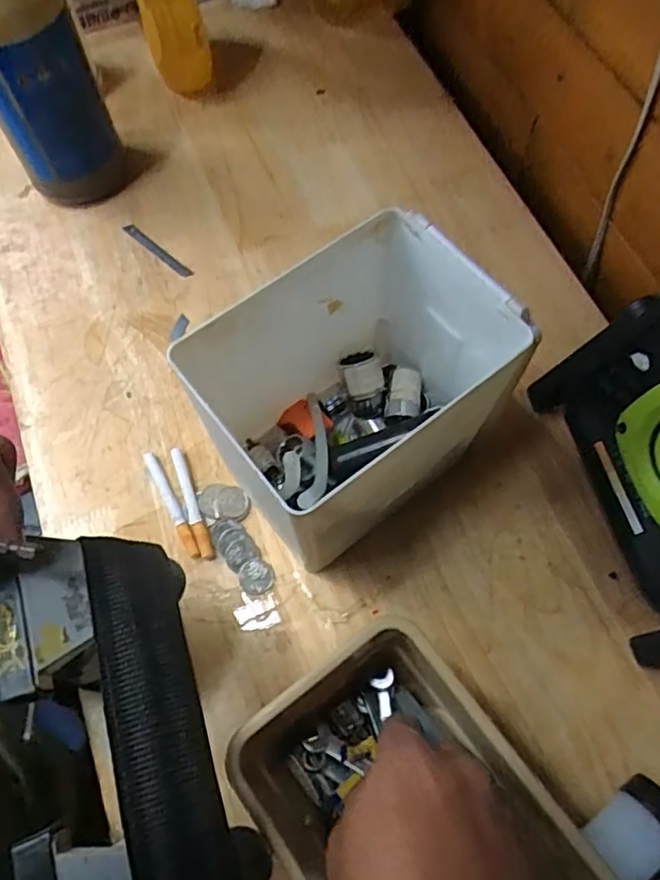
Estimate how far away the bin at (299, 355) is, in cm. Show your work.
Edge pixels: (237, 484), (495, 280)
True size ≈ 19.9 cm
Size in pixels = √((495 − 237)² + (484 − 280)²) = 329 px
Focal length ≈ 610 px
Depth = focal length × true size ÷ size in pixels = 610 × 19.9 ÷ 329 = 36.9 cm
